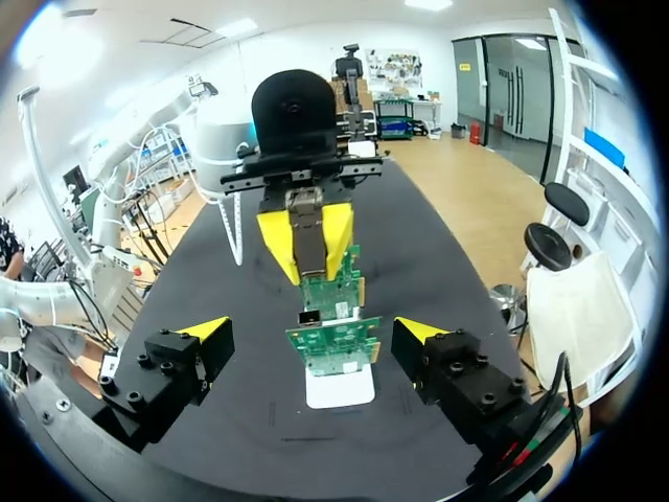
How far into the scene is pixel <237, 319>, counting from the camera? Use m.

0.323

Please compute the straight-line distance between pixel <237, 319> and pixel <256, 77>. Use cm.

387.3

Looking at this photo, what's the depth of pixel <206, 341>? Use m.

0.074

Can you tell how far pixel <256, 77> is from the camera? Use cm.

276.5

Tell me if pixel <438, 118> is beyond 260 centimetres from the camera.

Yes.

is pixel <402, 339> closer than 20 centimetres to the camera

Yes.

